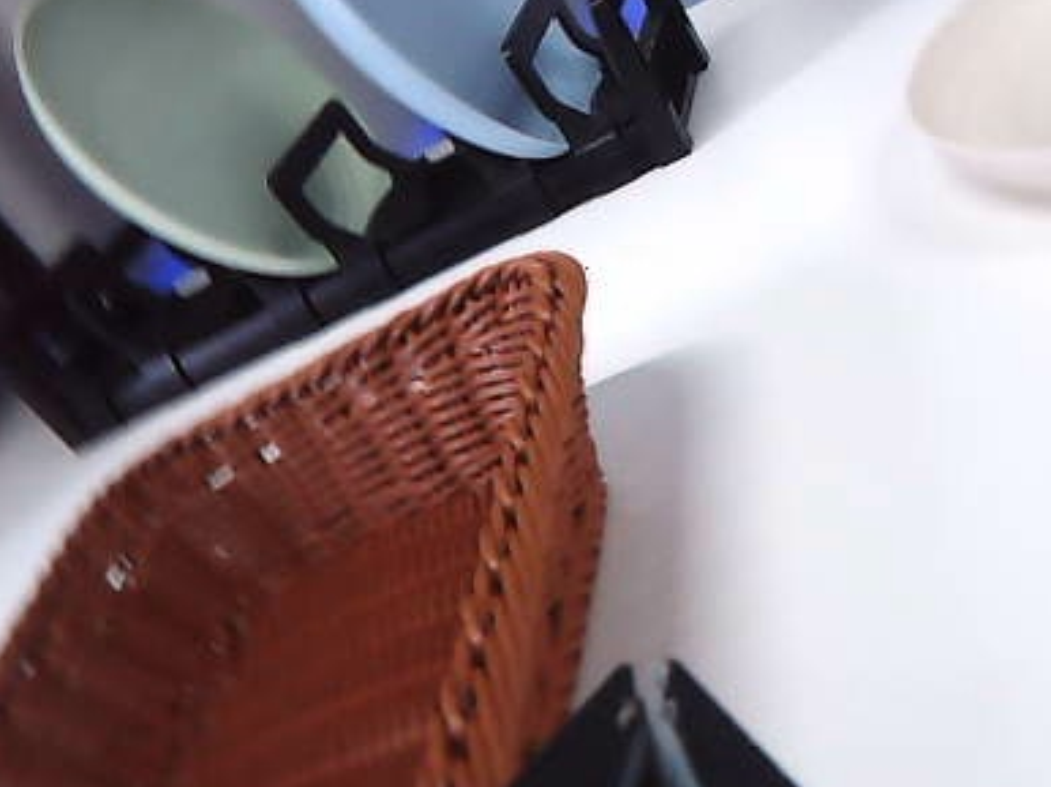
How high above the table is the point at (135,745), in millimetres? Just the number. 27
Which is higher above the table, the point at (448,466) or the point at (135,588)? point at (135,588)
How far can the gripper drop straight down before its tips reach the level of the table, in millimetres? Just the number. 113
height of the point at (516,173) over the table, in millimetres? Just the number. 27
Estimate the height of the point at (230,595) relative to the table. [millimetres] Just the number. 23
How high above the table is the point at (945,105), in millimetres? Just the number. 20
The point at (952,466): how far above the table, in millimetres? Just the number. 0
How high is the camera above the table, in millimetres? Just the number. 196
